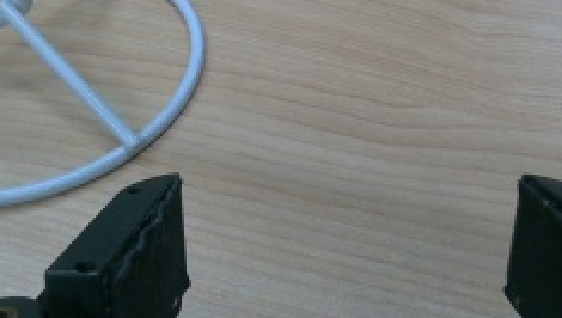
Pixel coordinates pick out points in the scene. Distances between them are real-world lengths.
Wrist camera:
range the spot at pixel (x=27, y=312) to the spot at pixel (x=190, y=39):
16 cm.
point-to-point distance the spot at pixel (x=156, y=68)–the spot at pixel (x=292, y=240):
9 cm.
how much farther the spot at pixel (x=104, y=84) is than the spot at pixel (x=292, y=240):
4 cm.
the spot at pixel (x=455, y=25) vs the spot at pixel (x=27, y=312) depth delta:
15 cm.
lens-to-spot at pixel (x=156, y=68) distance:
21 cm.
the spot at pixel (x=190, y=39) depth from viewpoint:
21 cm.
